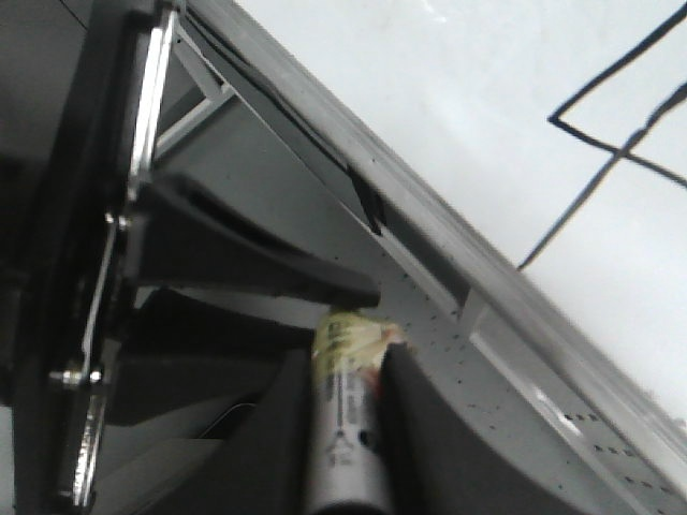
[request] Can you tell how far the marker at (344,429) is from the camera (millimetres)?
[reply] About 91 mm from the camera.
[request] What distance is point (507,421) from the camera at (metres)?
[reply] It's 1.011 m away.
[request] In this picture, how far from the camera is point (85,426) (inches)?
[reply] Depth: 5.6 in.
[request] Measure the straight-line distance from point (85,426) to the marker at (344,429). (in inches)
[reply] Estimated: 3.4 in.
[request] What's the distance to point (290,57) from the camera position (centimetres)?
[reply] Approximately 27.2 cm.
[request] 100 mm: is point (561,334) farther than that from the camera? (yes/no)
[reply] yes
